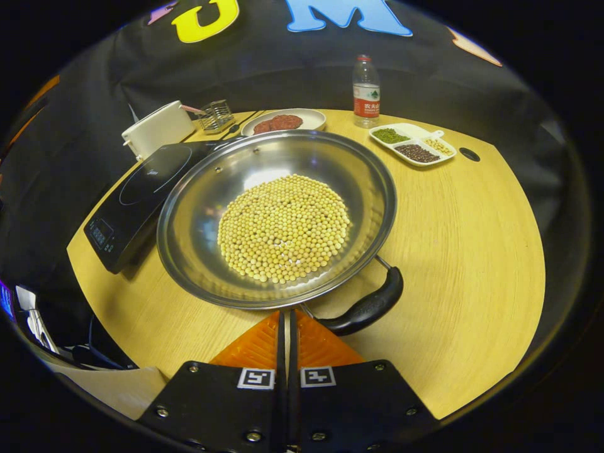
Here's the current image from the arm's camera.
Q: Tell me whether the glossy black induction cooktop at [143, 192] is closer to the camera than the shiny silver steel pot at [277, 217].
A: No.
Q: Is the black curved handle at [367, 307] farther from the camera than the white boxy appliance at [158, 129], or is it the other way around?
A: In terms of distance to the camera, between the black curved handle at [367, 307] and the white boxy appliance at [158, 129] the larger belongs to the white boxy appliance.
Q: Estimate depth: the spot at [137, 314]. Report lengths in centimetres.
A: The camera sees the spot at [137, 314] at a depth of 20 centimetres.
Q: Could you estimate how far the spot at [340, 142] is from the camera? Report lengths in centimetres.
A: Seen from the camera, the spot at [340, 142] lies at a depth of 24 centimetres.
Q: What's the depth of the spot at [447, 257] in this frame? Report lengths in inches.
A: The spot at [447, 257] has a depth from the camera of 8 inches.
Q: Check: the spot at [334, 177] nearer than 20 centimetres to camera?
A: No.
